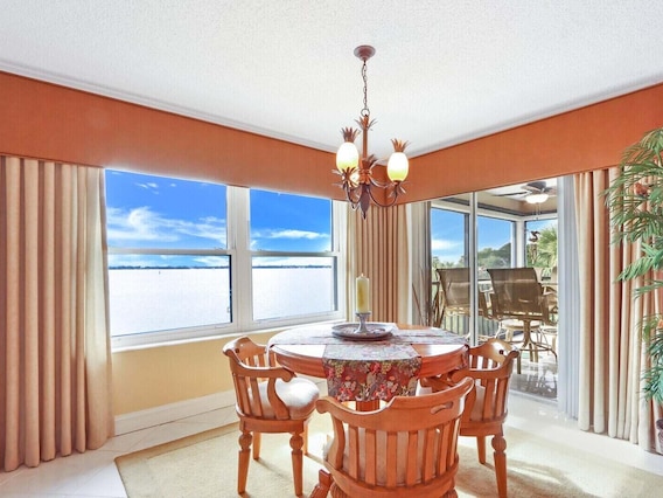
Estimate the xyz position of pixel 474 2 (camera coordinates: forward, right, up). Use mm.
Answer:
(1713, 654, 1120)

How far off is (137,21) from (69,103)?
40.4 inches

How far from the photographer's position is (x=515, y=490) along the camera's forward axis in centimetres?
203

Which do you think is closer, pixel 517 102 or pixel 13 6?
pixel 13 6

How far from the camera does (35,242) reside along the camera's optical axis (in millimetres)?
2415

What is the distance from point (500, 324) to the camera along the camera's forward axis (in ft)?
11.7

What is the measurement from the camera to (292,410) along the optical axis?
1991 mm

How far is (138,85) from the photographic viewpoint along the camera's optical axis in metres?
2.62

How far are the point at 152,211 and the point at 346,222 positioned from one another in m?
1.84

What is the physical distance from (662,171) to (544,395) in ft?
6.89

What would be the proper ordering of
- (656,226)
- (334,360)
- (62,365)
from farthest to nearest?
1. (62,365)
2. (656,226)
3. (334,360)

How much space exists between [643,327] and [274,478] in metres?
2.41

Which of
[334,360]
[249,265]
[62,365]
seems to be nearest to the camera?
[334,360]

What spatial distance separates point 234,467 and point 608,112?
3.44m

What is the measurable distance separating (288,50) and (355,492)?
2.16 m

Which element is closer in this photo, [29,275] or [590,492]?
[590,492]

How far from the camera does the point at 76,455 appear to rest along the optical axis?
8.25 feet

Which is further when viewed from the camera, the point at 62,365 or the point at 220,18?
the point at 62,365

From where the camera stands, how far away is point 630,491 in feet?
6.51

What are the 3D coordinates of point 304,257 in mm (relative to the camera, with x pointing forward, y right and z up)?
(3941, -277, -91)

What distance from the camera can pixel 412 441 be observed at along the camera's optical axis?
4.28 ft

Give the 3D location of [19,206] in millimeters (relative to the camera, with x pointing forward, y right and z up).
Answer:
(2394, -1898, 259)

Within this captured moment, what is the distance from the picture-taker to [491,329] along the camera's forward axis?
11.9 ft
